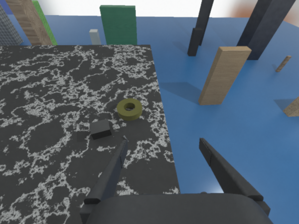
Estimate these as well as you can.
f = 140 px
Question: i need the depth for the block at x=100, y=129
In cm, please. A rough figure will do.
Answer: 33 centimeters

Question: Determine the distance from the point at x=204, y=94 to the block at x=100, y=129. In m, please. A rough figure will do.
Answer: 1.40 meters

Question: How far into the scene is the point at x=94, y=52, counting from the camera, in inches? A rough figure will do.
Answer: 25 inches

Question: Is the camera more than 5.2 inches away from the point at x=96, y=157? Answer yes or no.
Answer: Yes

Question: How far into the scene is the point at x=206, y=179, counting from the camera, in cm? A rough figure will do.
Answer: 108 centimeters

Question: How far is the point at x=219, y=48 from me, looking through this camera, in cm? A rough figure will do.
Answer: 118 centimeters

